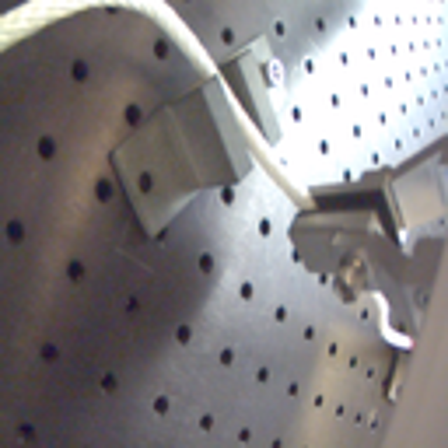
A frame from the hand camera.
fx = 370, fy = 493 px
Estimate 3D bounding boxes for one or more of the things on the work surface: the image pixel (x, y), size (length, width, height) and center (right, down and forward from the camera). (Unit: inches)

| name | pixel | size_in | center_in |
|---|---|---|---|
| gray metal bracket | [190, 145] | [1.4, 1.1, 1.1] | [-0.6, -0.7, 5.2] |

